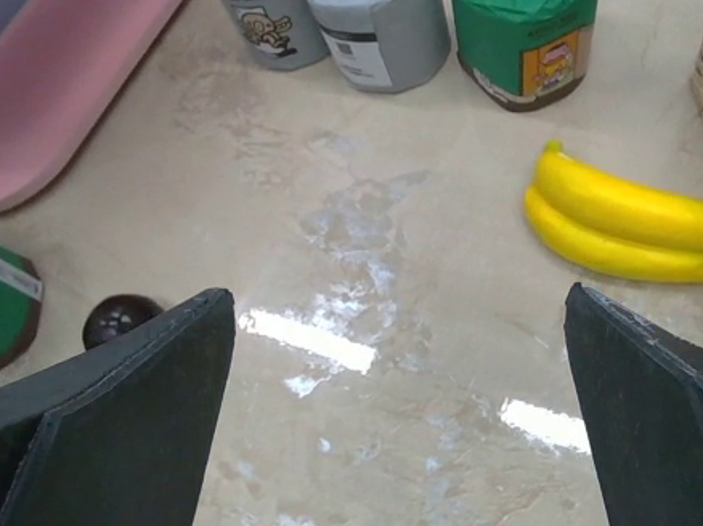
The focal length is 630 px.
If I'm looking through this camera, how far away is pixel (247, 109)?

The estimated depth of pixel (247, 109) from the camera is 23.8 in.

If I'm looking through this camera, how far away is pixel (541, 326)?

The estimated depth of pixel (541, 326) from the camera is 17.5 in.

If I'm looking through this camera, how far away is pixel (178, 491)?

The estimated depth of pixel (178, 491) from the camera is 4.7 in.

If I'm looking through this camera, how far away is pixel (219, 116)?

The estimated depth of pixel (219, 116) from the camera is 24.1 in.

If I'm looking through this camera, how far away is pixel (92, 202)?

The estimated depth of pixel (92, 202) from the camera is 24.0 in.

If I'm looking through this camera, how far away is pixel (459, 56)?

The estimated depth of pixel (459, 56) from the camera is 21.7 in.

